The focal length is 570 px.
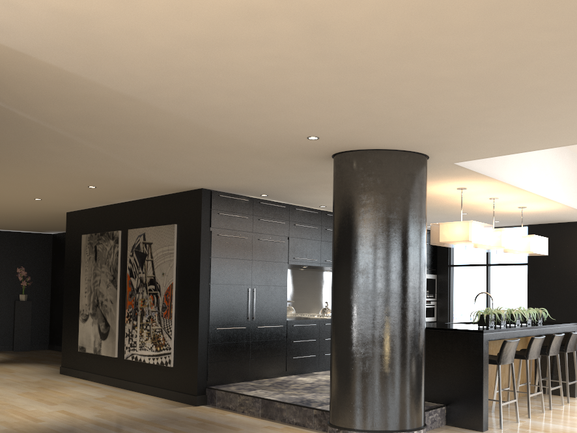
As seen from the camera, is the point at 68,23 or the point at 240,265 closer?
the point at 68,23

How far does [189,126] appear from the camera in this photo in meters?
4.69

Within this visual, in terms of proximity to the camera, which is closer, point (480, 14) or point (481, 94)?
point (480, 14)

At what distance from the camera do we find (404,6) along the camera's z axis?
2.70 m

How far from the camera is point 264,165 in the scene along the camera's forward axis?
5.99 meters

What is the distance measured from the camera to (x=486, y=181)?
6572 mm

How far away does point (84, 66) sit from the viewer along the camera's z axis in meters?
3.52

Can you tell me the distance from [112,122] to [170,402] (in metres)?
4.06

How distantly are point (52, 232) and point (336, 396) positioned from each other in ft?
33.7

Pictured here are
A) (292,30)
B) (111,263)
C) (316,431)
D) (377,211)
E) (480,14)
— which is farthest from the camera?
(111,263)

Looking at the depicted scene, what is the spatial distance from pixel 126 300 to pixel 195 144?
394cm

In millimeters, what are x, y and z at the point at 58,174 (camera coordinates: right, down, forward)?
(-2624, -474, 6717)

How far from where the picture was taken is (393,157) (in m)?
5.24

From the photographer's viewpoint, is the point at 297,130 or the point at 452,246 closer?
the point at 297,130

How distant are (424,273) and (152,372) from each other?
427 cm

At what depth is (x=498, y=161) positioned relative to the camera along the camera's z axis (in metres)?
6.47

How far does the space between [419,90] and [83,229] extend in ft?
23.4

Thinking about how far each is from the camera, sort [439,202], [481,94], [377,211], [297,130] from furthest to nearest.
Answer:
[439,202], [377,211], [297,130], [481,94]

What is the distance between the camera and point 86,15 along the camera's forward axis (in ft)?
9.46

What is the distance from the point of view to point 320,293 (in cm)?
985

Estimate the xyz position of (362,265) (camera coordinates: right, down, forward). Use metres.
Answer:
(0.66, 0.44, 5.13)

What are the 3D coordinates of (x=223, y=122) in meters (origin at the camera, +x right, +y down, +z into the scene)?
(-0.50, -0.72, 4.56)

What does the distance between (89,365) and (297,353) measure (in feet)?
10.9
